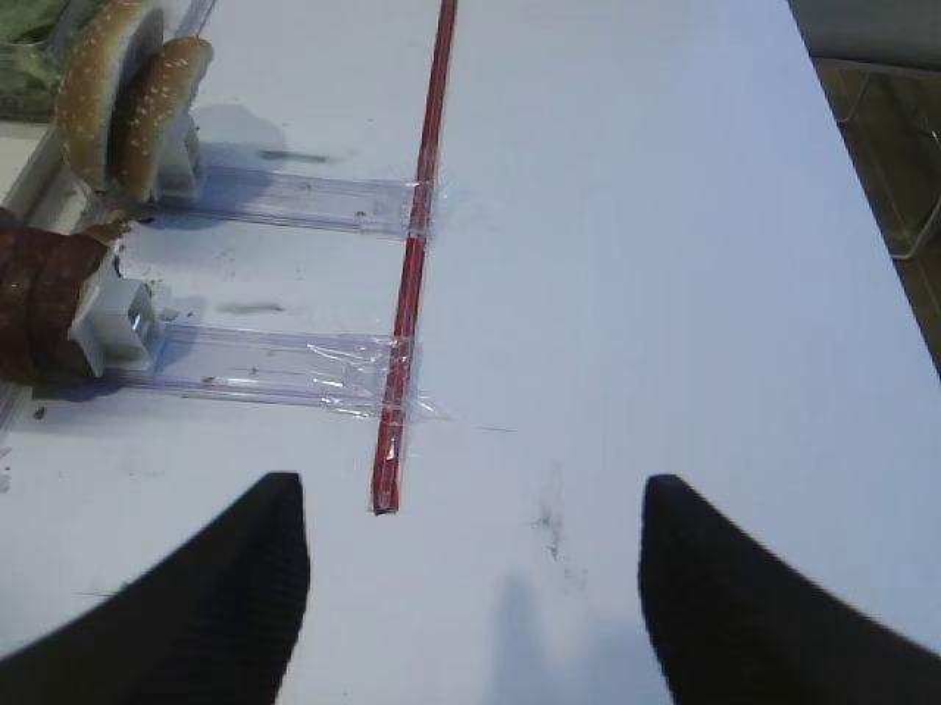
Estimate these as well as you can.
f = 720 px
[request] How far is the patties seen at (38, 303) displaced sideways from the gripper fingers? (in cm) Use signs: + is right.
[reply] -16.4
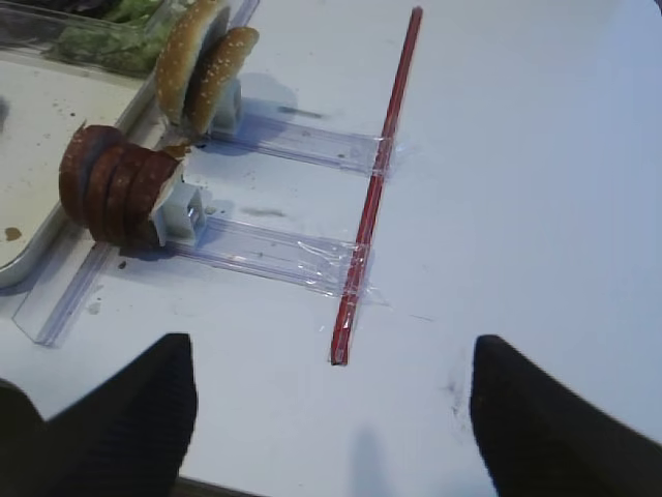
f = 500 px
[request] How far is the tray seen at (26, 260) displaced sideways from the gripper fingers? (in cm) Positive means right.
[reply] -18.4
